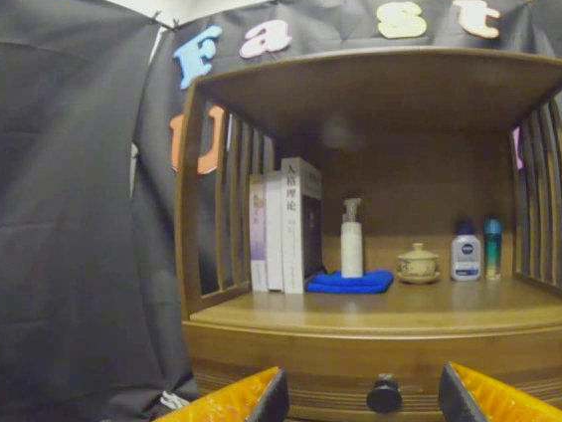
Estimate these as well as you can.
Question: Camera-to-small lidded cup at 418,263 range in centimeters?
Answer: 54.6

Question: Work out how far the wooden cabinet at 392,348 is from the camera's viewpoint. Answer in centimeters.
Answer: 29.3

Question: Judging from the image, how far is the spot at pixel 164,257 from the white pump bottle at 350,240 in centimeters?
Answer: 83.5

Question: What depth does the camera see the round dark knob at 384,394 at in centimeters?
Answer: 25.5

Question: Now determine: the white pump bottle at 350,240 or the blue cloth at 341,285, which is farther from the camera?
Answer: white pump bottle

Question: Find the distance between the spot at pixel 216,96 and the camera. Answer in centimeters.
Answer: 49.1

